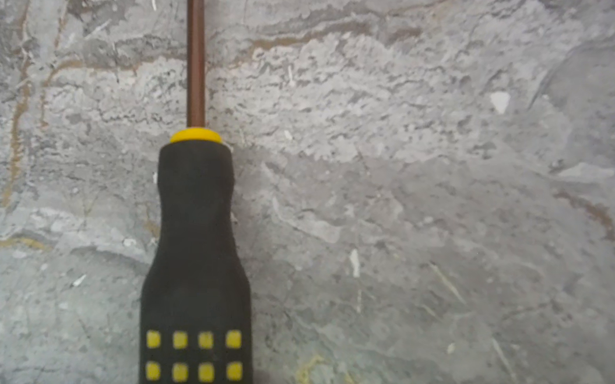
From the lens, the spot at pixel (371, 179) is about 11.5cm away.
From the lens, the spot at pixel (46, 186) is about 9.4cm away.
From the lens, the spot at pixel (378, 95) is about 12.0cm away.
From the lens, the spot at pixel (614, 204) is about 12.8cm away.
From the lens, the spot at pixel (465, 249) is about 11.7cm away.
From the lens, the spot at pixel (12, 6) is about 10.0cm away.
